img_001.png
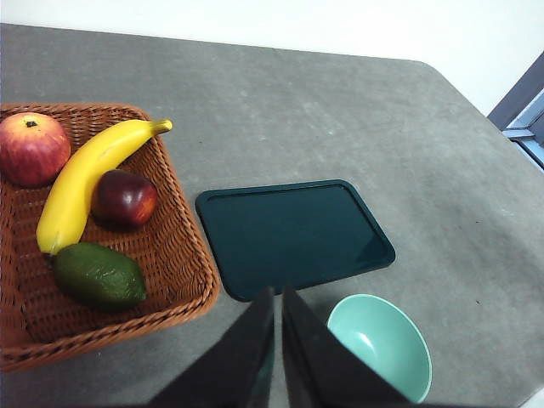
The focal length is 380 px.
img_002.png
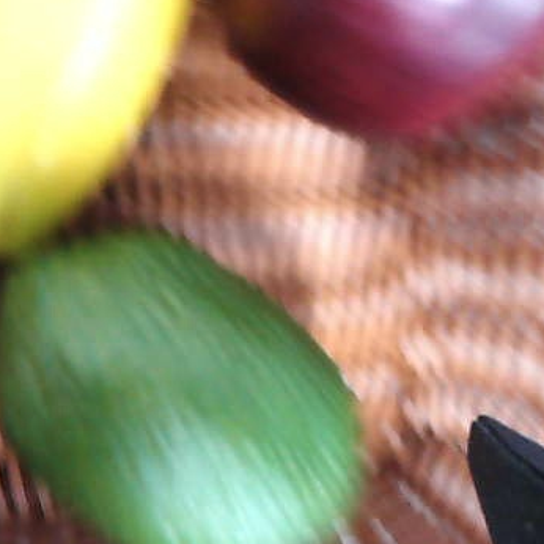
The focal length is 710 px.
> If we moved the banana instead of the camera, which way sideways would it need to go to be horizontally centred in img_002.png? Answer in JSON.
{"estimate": "right"}
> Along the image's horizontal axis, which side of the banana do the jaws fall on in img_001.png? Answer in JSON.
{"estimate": "right"}
